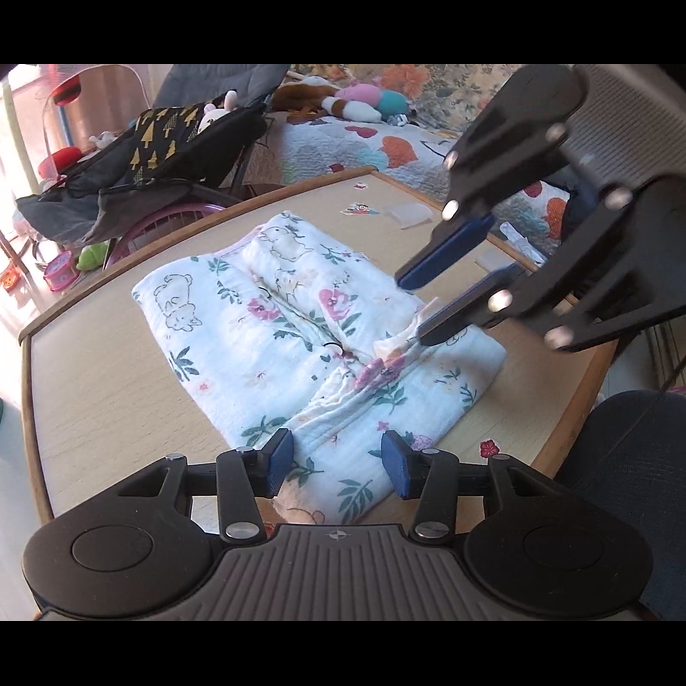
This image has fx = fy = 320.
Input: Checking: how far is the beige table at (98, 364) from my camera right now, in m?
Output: 0.212
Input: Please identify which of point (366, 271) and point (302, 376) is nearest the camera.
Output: point (302, 376)
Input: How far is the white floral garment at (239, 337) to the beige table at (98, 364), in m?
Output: 0.142
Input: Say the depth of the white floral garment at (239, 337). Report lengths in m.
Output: 0.195
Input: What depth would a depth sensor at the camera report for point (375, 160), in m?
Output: 0.738
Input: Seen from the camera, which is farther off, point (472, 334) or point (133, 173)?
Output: point (133, 173)
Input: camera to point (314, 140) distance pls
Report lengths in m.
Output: 0.769
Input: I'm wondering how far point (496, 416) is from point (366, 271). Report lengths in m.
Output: 0.143
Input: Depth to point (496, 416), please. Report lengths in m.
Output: 0.195
